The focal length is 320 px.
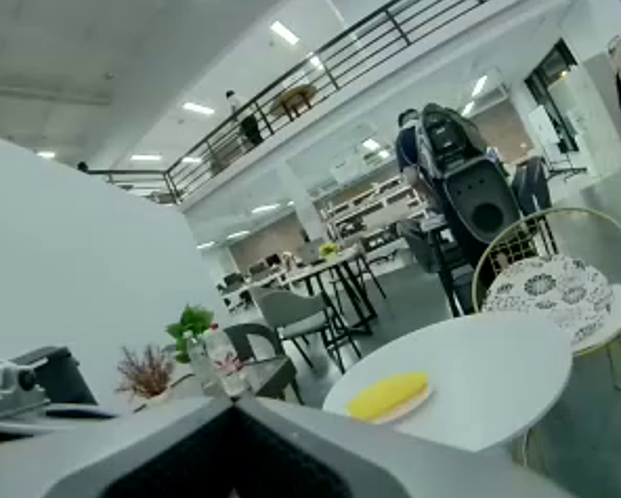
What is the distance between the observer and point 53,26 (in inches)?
137.65

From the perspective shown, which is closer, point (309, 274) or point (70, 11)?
point (309, 274)

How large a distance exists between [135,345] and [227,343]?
1926 millimetres

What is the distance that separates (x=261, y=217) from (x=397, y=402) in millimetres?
5475

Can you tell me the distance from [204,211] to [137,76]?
302.2 centimetres

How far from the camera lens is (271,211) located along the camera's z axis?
576.4 centimetres

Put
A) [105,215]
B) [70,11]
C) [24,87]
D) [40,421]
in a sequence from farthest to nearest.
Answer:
[24,87] > [70,11] > [105,215] > [40,421]

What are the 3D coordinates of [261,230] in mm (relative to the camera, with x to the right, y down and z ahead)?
(-920, -360, 5897)

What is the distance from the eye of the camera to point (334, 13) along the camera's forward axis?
4.94 metres

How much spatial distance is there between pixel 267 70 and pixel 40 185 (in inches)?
179.67

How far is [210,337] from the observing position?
41.41 inches

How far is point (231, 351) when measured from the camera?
1.09m

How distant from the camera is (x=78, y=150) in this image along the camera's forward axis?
585.2cm

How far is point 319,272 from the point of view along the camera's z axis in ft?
9.62

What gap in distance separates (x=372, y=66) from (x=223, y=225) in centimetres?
384.6

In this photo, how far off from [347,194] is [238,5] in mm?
3769

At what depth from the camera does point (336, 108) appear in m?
4.83

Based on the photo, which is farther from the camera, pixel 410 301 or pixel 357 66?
pixel 357 66

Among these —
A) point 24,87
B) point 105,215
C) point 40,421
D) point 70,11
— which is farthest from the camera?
point 24,87

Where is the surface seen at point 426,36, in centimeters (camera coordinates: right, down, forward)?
(185.2, -311.7, 424.0)

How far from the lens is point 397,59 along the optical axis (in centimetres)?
442.0

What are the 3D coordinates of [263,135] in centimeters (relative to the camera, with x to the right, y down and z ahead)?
(-82.9, -211.2, 563.5)
